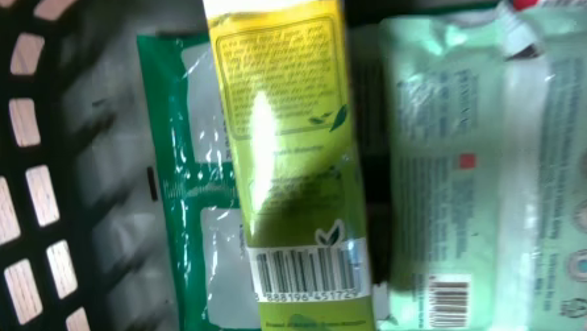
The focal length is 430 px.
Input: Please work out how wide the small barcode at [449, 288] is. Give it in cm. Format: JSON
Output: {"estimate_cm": 1.5}
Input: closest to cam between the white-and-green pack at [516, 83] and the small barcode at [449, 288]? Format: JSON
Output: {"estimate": "white-and-green pack"}
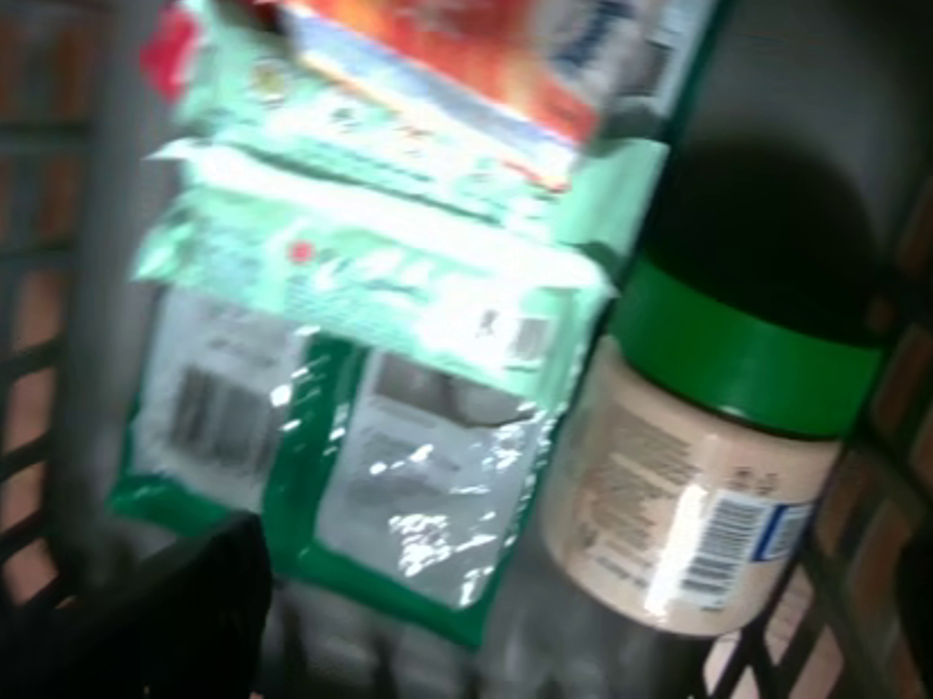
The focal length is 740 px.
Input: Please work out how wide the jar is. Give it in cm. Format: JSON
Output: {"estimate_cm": 6.3}
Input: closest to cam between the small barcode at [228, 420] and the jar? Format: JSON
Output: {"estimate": "jar"}
